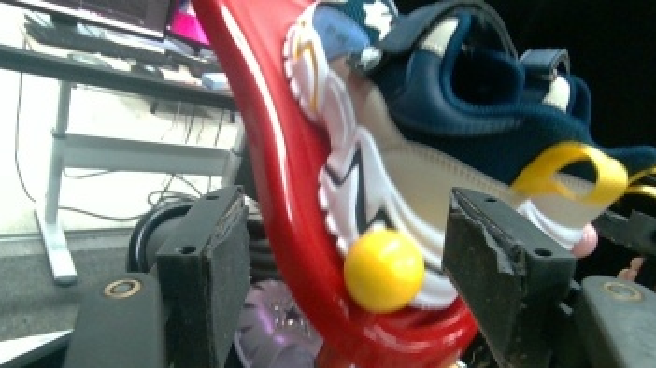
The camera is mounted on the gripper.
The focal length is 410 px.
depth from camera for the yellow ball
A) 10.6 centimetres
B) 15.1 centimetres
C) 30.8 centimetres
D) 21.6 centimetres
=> B
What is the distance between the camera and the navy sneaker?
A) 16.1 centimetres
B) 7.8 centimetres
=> A
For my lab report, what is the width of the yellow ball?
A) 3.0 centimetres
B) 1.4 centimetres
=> A
